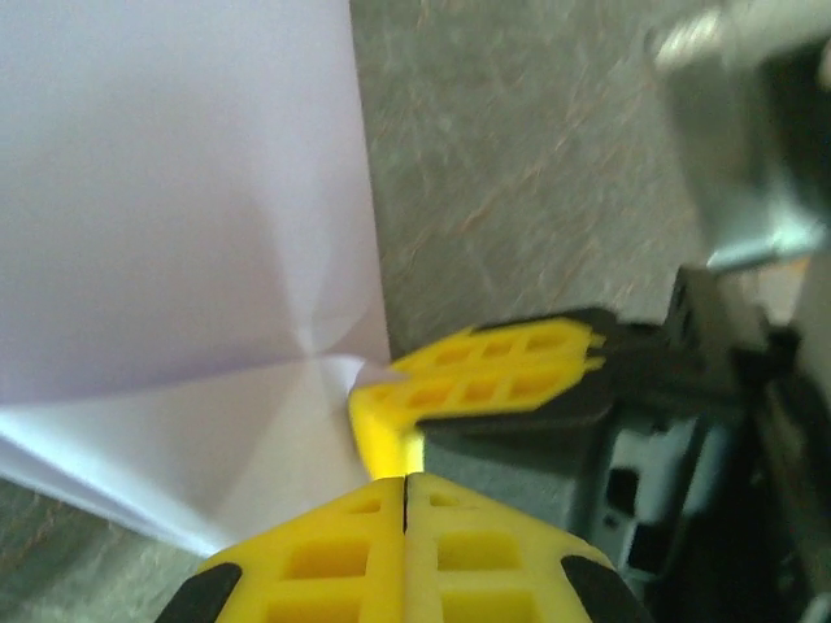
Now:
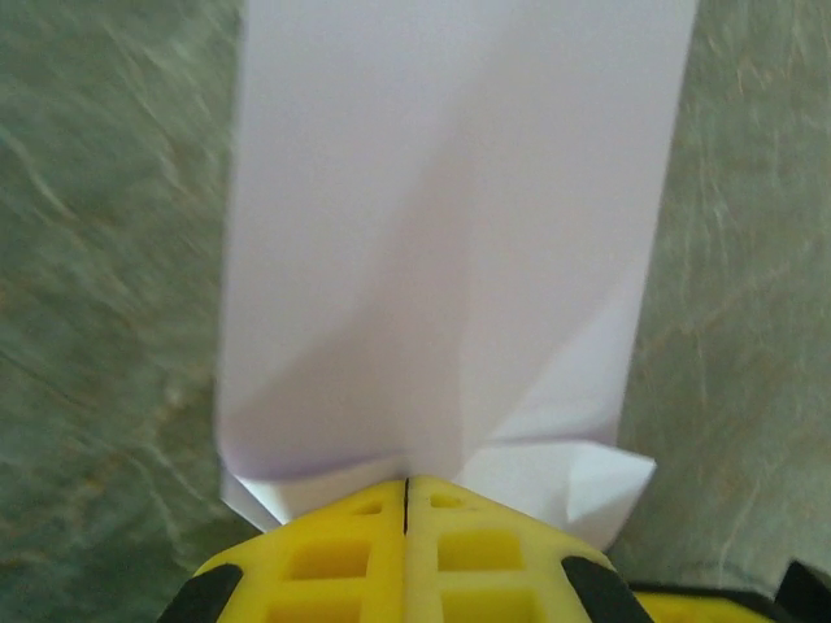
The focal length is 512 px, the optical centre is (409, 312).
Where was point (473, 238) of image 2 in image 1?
[163, 183]
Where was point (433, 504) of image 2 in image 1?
on the gripper
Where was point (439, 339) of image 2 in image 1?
[155, 274]
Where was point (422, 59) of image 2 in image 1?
[46, 36]
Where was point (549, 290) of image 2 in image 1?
[269, 216]
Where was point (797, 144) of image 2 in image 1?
[516, 56]
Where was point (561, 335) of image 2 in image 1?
[298, 253]
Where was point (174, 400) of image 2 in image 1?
out of view
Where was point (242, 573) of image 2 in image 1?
on the gripper
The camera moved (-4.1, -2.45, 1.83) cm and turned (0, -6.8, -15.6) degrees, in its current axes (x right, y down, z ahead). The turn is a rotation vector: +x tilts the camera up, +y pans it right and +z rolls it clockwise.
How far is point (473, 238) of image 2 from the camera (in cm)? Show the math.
Match in image 1: (163, 183)
Lens distortion: small
Without the rotation = (163, 183) rotated by (0, 6.8, 15.6) degrees = (274, 138)
Shift in x = 274 − 473 = -199 px
Pixels from centre = 274 − 409 = -135 px
Depth = (focal length × move right − pixels from centre × move ahead) ÷ shift = (512 × (-4.1) − (-135) × 1.83) ÷ (-199) = (-2099.2 − (-247.05)) ÷ (-199) = -1852.15 ÷ (-199) = 9.3 cm
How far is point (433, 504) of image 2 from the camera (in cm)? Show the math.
Match in image 1: it moves with the camera, so can't triangulate
Depth by eye ≈ 7.8 cm
